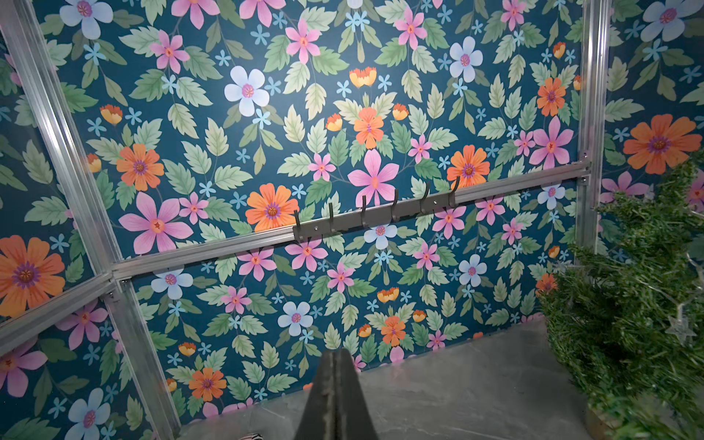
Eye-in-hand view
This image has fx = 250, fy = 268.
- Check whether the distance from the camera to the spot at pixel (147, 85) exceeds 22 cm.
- Yes
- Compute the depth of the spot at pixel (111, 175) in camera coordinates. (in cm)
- Its depth is about 50.6 cm.
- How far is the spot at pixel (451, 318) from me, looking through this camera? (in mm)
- The camera is 711 mm from the spot at pixel (451, 318).
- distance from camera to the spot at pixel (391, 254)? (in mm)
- It's about 646 mm away.
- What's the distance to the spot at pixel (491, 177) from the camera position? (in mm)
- Around 649 mm.
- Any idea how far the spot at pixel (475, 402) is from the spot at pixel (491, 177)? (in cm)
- roughly 50.2 cm
